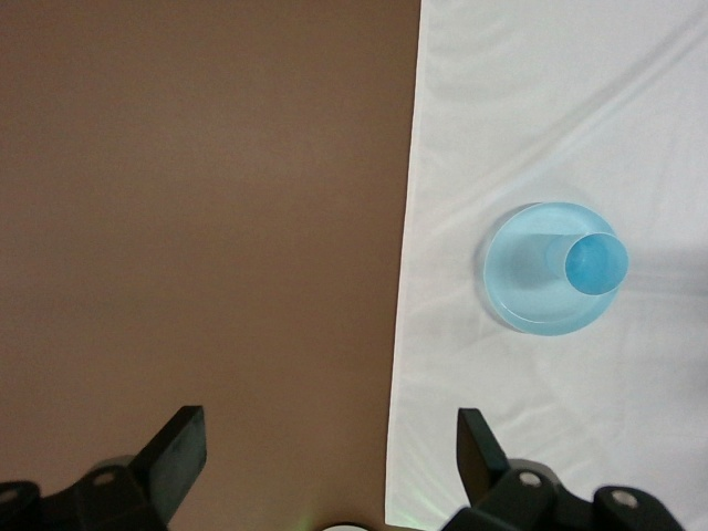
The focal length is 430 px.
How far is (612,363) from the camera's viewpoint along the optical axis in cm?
60.9

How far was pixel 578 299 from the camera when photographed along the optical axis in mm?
592

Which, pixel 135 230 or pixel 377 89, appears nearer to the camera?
pixel 377 89

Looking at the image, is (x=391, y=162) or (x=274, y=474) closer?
(x=391, y=162)

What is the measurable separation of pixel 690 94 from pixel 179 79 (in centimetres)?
66.8

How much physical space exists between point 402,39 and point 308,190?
231mm

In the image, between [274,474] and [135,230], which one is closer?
[135,230]

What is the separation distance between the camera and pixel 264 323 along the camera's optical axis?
0.631 m

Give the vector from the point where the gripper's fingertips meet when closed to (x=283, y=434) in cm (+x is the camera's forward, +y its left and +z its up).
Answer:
(49.6, 10.4, -19.1)

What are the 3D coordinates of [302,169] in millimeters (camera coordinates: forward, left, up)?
(589, 75, 138)

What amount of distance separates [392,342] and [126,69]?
529mm

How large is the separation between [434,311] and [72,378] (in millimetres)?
569

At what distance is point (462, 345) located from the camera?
24.32 inches

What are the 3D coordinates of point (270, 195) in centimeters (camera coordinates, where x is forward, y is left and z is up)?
(59.8, 12.1, 10.5)

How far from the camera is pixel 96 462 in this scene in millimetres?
690

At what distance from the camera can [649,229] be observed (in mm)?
575

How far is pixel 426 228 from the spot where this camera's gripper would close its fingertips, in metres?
0.456

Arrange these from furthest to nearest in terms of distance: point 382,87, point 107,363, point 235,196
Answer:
point 107,363 > point 235,196 > point 382,87

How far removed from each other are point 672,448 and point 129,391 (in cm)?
82.1

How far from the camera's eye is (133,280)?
2.072 ft

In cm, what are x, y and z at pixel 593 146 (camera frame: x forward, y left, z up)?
(56.1, -31.1, 16.3)

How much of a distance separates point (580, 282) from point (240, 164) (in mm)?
474

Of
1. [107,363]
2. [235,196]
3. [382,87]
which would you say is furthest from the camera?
[107,363]

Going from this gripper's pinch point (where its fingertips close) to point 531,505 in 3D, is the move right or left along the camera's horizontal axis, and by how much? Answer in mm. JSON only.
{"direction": "right", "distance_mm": 49}

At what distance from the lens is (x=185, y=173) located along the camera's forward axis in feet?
1.967

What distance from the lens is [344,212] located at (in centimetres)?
59.6

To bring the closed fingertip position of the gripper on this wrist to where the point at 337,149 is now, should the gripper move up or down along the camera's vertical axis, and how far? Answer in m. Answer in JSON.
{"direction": "up", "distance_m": 0.226}
